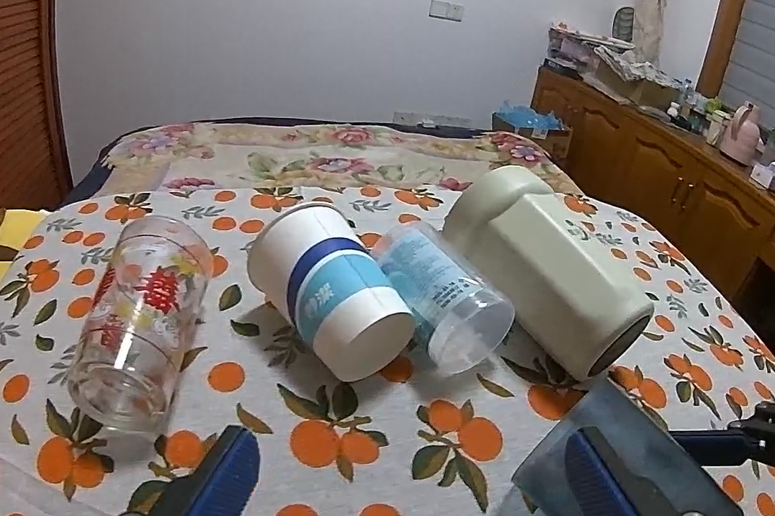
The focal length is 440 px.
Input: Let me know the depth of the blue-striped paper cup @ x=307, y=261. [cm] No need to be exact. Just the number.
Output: 22
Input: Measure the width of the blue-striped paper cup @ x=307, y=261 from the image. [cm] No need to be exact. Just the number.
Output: 5
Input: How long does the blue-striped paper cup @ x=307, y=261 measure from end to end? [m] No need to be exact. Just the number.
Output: 0.10
